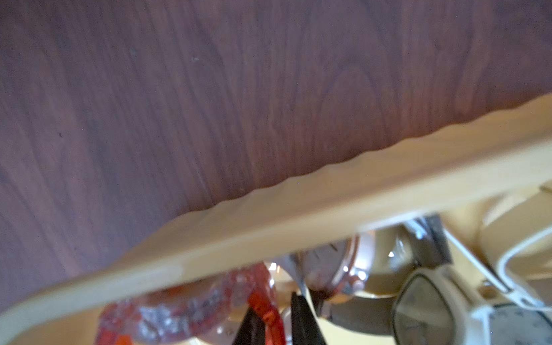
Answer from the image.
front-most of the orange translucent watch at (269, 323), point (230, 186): the orange translucent watch at (269, 323)
